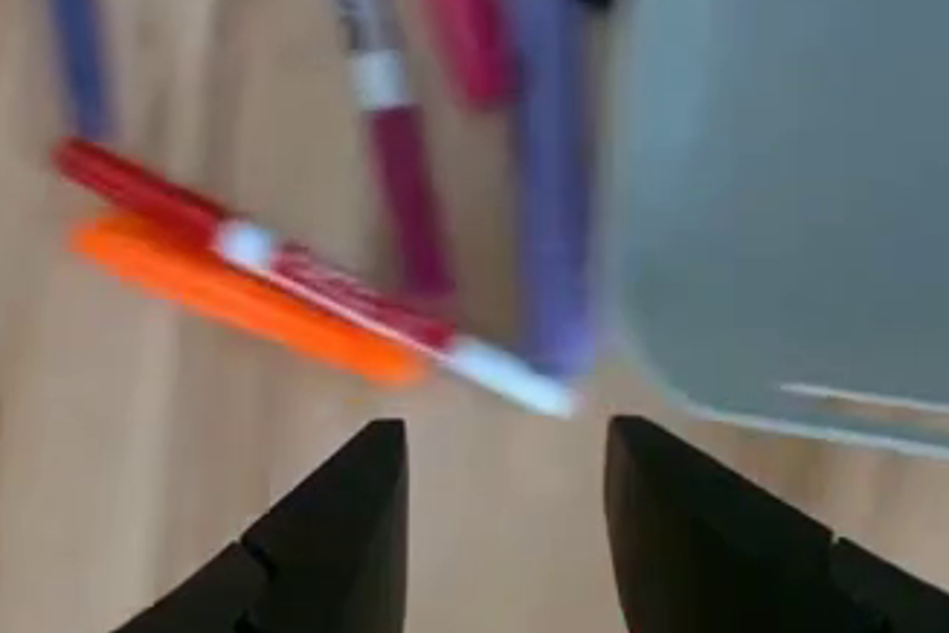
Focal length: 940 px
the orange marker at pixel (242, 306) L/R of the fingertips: left
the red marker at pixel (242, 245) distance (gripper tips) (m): 0.128
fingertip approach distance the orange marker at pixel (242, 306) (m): 0.111
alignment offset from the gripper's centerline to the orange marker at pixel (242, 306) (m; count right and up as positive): -0.055, -0.024
